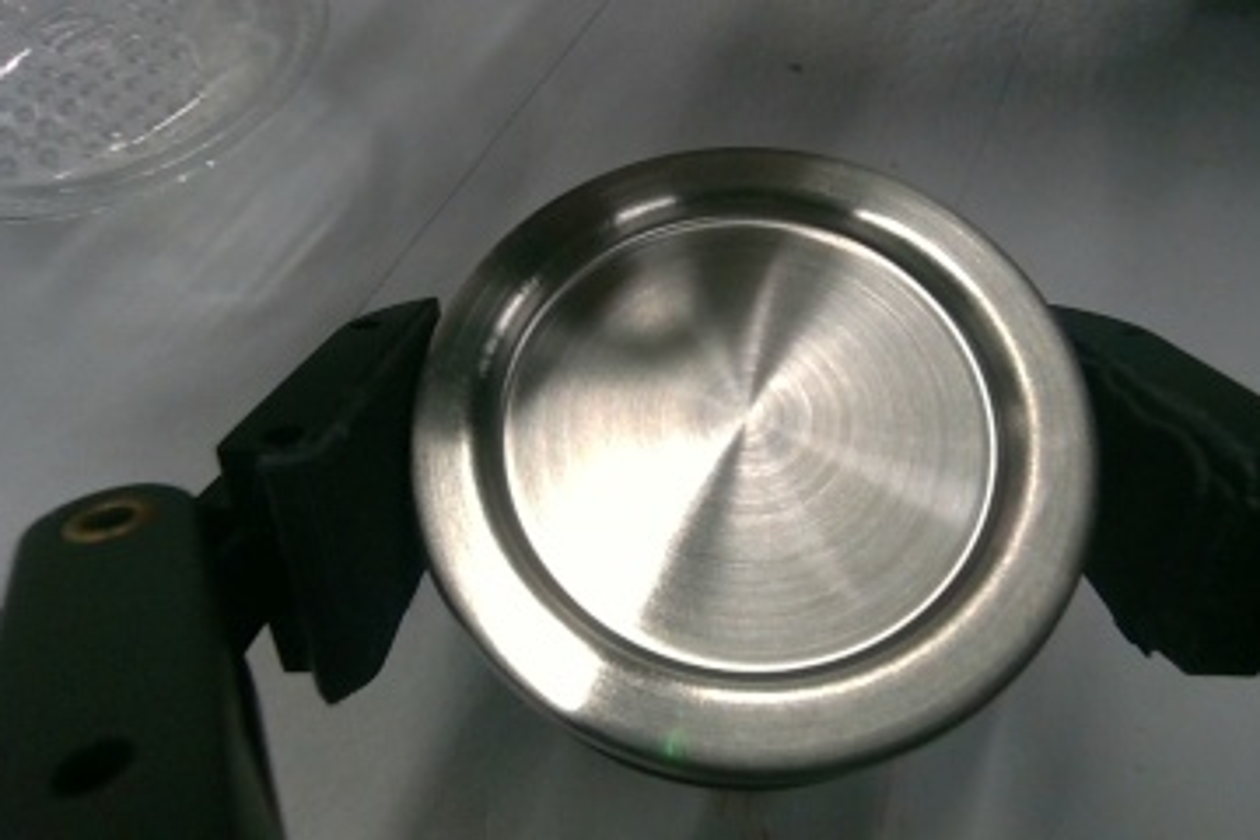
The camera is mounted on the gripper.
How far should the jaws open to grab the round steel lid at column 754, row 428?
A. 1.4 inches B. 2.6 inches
B
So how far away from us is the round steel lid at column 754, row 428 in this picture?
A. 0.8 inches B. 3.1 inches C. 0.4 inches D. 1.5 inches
B
